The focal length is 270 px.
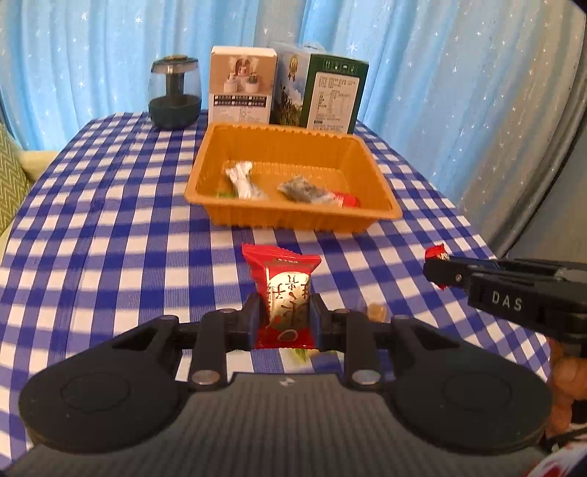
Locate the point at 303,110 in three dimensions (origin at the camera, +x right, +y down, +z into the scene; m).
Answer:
(0.033, -0.230, 0.485)

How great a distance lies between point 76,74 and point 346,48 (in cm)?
93.8

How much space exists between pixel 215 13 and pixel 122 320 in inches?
32.99

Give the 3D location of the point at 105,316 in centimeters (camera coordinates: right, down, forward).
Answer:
(-19.3, 9.1, 23.6)

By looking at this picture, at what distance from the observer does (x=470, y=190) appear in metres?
1.053

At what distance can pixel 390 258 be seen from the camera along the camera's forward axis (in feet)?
1.190

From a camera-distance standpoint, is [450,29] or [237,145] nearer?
[237,145]

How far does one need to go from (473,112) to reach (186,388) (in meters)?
1.106

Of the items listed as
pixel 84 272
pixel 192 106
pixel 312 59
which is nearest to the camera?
pixel 84 272

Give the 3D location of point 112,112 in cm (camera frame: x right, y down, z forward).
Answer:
(-65.0, -44.7, 80.1)

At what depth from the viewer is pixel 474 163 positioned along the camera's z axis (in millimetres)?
945

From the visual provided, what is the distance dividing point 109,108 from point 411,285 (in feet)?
3.560

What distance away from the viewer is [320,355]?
25.1cm

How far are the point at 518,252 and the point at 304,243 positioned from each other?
128.8 cm

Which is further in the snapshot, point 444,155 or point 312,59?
point 444,155

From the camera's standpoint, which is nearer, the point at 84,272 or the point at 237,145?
the point at 84,272

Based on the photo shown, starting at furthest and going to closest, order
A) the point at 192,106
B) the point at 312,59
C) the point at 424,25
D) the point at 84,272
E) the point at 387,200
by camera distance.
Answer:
the point at 424,25 > the point at 192,106 > the point at 312,59 > the point at 387,200 > the point at 84,272

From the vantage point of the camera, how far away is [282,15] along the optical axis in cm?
55.0

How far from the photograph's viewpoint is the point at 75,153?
446 mm

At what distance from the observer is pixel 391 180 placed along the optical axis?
1.663 feet

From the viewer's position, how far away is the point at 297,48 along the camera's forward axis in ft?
1.546

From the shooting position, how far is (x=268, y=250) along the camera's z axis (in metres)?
0.165

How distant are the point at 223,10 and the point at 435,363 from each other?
0.938 m
